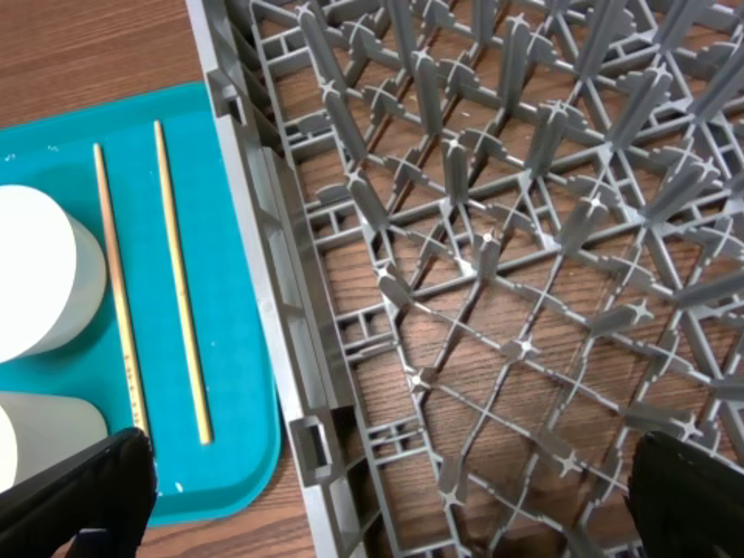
Question: teleop check: sideways distance from claw to the thin wooden chopstick located at (200, 403)? Reply in plain English.
Answer: To line the gripper up with the thin wooden chopstick located at (200, 403), it needs to move 5.0 in to the left.

Question: teleop check: sideways distance from claw to the grey dish rack located at (651, 163)? Reply in plain English.
Answer: To line the gripper up with the grey dish rack located at (651, 163), it needs to move 6.2 in to the right.

Question: teleop check: sideways distance from claw to the teal tray located at (214, 478)? Reply in plain English.
Answer: To line the gripper up with the teal tray located at (214, 478), it needs to move 4.5 in to the left.

Question: What is the depth gap between the gripper fingertips and the grey dish rack located at (651, 163), along the approach direction only? Reply in plain English.
Answer: Depth-wise, along the approach, the grey dish rack located at (651, 163) lies in front of the fingers by 9.3 in.

Question: Teleop question: on the wrist feed, do I drive up or down to aim at the teal tray located at (214, 478)? Reply in plain English.
Answer: In the gripper's camera frame, the direction toward the teal tray located at (214, 478) is down.

Question: how far forward along the approach axis is the thin wooden chopstick located at (200, 403) relative to the finger tips
Reply in plain English.
Answer: The forward distance from the fingertips along the gripper's axis to the thin wooden chopstick located at (200, 403) is 7.6 in.

